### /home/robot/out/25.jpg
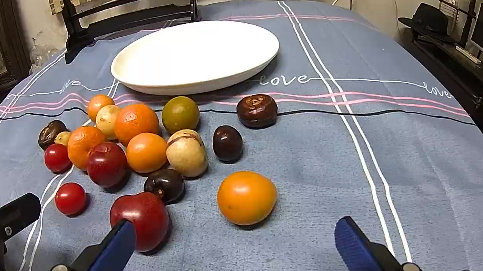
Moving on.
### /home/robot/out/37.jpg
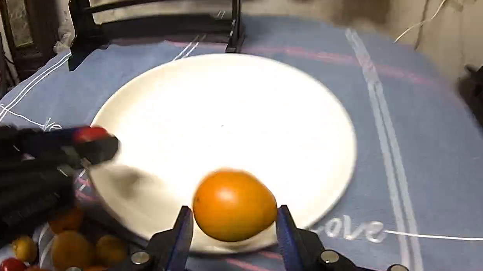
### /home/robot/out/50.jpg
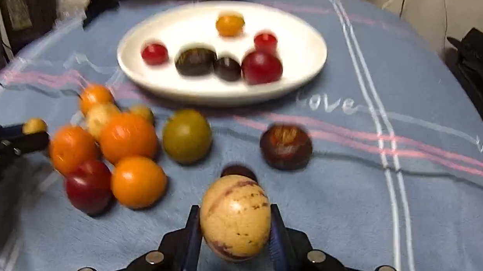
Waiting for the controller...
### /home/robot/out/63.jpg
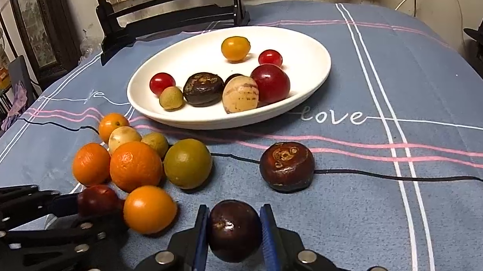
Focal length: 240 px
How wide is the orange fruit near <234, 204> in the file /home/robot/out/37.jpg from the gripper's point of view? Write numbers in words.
thirty-eight millimetres

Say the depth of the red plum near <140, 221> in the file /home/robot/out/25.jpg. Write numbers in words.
one hundred thirty-eight millimetres

